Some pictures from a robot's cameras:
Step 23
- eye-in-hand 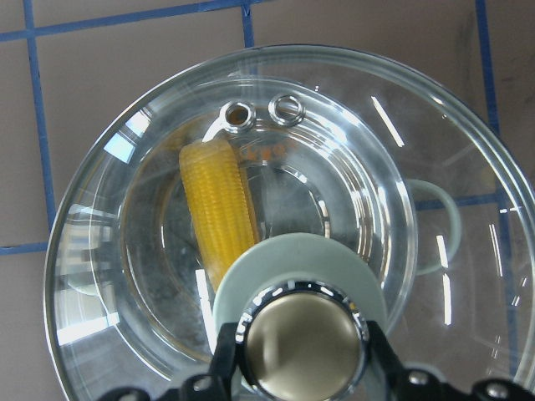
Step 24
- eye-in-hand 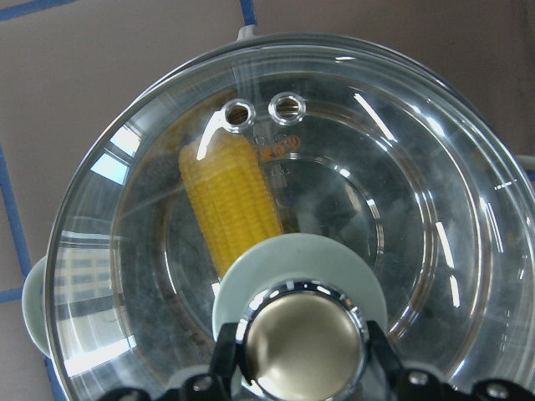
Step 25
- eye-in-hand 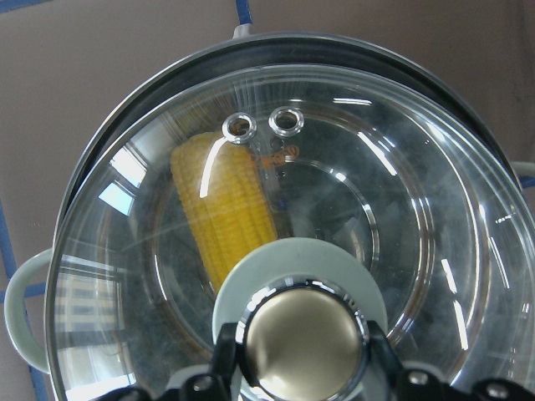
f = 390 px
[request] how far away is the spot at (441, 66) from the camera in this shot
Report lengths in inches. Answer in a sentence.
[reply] The distance from the camera to the spot at (441, 66) is 12.4 in.
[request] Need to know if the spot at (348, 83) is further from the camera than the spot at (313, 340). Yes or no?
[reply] yes
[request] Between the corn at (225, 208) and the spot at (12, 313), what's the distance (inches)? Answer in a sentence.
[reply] A string stretched from the corn at (225, 208) to the spot at (12, 313) would measure 5.1 in.
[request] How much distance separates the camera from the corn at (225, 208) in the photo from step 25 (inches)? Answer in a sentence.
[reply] From where the picture was taken, the corn at (225, 208) in the photo from step 25 is about 7.9 in away.
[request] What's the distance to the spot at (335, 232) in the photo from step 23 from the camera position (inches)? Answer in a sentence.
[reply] In camera coordinates, the spot at (335, 232) in the photo from step 23 has a depth of 11.5 in.
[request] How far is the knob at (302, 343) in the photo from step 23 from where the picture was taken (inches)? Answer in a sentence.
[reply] Along the camera's viewing axis, the knob at (302, 343) in the photo from step 23 is 5.2 in out.
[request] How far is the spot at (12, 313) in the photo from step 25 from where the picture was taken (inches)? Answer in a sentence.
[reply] The distance from the camera to the spot at (12, 313) in the photo from step 25 is 8.1 in.
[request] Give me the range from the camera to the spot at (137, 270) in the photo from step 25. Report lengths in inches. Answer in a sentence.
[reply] The spot at (137, 270) in the photo from step 25 is at a depth of 8.0 in.
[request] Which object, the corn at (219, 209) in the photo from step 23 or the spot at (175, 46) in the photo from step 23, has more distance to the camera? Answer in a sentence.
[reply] Between the spot at (175, 46) in the photo from step 23 and the corn at (219, 209) in the photo from step 23, the one that lies farther from the camera is the spot at (175, 46) in the photo from step 23.
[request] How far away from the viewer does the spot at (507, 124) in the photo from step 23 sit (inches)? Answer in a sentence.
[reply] The z-distance from the camera to the spot at (507, 124) in the photo from step 23 is 15.5 in.
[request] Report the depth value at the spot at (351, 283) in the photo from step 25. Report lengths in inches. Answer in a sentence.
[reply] The distance between the lens and the spot at (351, 283) in the photo from step 25 is 6.0 in.
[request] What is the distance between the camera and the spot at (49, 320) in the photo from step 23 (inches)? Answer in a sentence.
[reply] The photo places the spot at (49, 320) in the photo from step 23 at a depth of 7.3 in.
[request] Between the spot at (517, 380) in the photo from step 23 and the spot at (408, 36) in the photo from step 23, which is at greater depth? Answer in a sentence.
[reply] Between the spot at (517, 380) in the photo from step 23 and the spot at (408, 36) in the photo from step 23, the one lying at greater depth is the spot at (408, 36) in the photo from step 23.
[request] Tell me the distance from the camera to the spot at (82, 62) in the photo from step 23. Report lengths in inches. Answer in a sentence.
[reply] Looking through the camera, the spot at (82, 62) in the photo from step 23 is about 16.7 in away.
